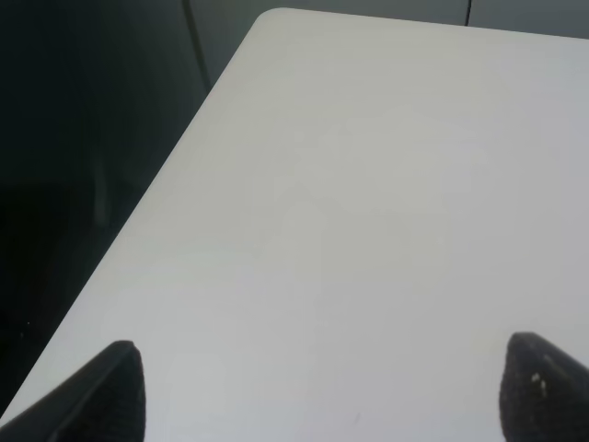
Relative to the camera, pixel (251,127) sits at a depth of 0.561 metres.
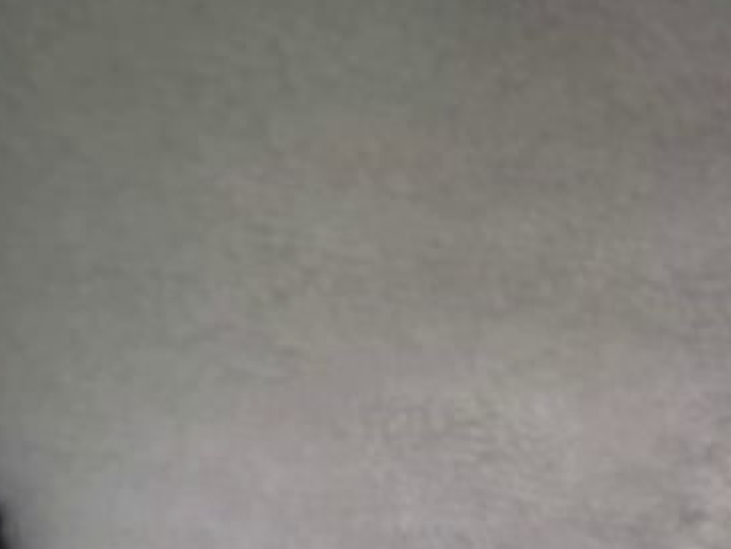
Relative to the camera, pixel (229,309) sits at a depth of 0.115 metres.
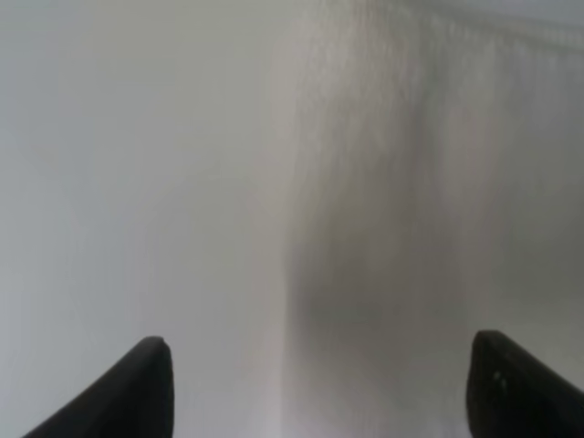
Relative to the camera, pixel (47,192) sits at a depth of 0.173 metres.
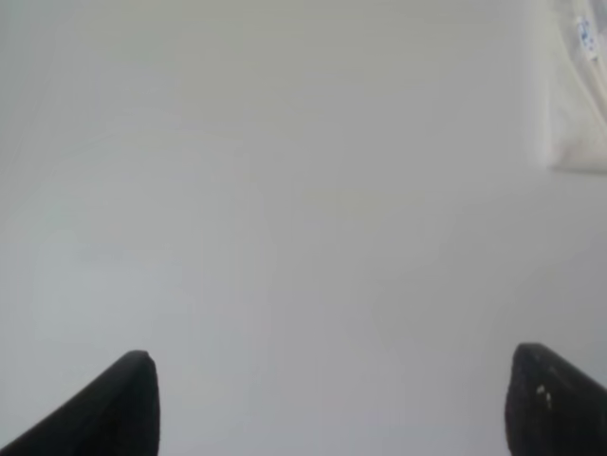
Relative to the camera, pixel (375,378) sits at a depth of 0.419 metres.
